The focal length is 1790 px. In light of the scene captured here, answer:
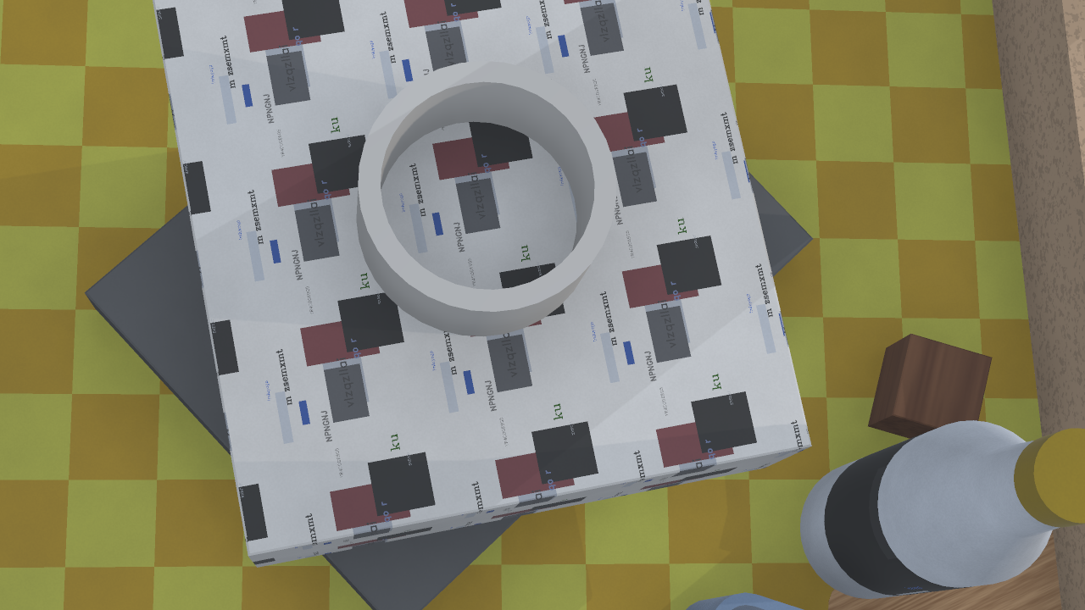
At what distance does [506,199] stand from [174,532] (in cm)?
20.9

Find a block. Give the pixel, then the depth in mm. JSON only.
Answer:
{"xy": [927, 386], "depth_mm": 764}

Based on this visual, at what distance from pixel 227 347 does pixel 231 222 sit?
4.8cm

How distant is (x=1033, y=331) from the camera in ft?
2.654

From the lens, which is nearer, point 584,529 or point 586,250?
point 586,250

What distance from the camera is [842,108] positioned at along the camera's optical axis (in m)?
0.824

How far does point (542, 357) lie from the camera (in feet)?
2.200

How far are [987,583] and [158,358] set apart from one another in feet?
1.110

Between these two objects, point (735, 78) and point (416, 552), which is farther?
point (735, 78)

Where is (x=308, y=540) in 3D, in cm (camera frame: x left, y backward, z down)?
(8.5, -64.7, 8.6)

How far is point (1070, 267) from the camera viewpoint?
76.7cm

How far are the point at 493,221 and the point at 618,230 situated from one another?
0.048 meters

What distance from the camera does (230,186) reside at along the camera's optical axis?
0.670 m

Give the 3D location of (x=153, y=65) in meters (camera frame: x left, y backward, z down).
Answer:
(0.173, -0.791, -0.106)

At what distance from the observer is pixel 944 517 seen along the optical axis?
62.5 centimetres

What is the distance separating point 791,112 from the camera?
0.821 metres

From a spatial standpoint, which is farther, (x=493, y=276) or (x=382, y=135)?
(x=493, y=276)

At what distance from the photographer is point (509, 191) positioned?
68.2cm
